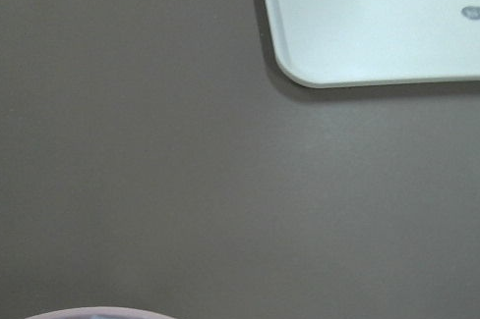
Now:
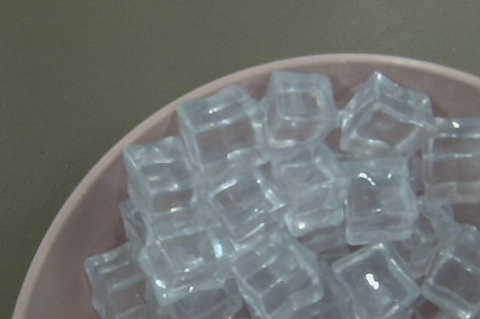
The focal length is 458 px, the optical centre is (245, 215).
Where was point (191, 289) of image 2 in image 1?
out of view
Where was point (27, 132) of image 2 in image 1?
out of view
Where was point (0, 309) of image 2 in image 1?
out of view
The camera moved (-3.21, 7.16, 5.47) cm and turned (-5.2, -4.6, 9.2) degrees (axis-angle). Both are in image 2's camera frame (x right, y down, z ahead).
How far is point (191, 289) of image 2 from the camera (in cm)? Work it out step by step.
Same point in image 1: out of view, so can't triangulate
Depth ≈ 14.3 cm
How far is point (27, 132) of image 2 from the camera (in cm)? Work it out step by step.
Same point in image 1: out of view, so can't triangulate
Depth ≈ 25.9 cm
